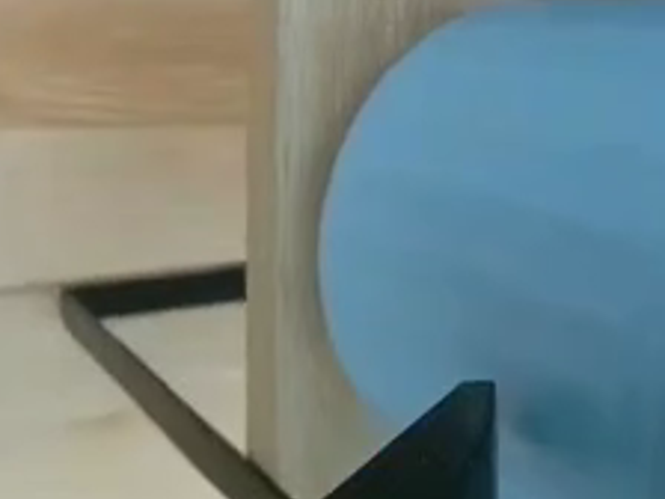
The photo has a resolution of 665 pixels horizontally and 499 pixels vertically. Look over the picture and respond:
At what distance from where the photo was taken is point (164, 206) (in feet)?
1.000

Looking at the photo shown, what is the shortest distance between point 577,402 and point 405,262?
3.7 cm

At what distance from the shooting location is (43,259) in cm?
29.1

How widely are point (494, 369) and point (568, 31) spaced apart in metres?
0.046

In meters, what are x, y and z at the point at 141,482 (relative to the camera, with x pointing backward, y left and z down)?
(-0.321, 0.059, 0.074)

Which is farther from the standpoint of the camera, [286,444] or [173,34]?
[173,34]

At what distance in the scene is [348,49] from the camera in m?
0.159

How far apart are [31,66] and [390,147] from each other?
169 millimetres

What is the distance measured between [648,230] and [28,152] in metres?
0.221

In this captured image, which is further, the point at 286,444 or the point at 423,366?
the point at 286,444

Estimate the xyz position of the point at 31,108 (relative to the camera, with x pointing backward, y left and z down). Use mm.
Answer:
(-281, 80, -38)

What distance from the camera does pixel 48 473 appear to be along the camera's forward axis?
305 mm

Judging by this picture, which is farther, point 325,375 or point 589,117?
point 325,375

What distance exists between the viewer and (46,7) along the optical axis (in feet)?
0.911

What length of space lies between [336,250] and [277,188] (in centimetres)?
1.7

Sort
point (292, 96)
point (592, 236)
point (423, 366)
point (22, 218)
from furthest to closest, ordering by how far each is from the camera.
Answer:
1. point (22, 218)
2. point (292, 96)
3. point (423, 366)
4. point (592, 236)

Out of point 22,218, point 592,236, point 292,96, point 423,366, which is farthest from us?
point 22,218

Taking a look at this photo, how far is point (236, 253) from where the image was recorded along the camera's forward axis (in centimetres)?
32.0

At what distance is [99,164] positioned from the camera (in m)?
0.293

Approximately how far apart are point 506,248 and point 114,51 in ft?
0.659

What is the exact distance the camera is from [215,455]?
18.9 cm

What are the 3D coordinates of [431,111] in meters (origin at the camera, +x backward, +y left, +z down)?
(-0.134, -0.014, -0.019)

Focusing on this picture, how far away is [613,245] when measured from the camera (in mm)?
99
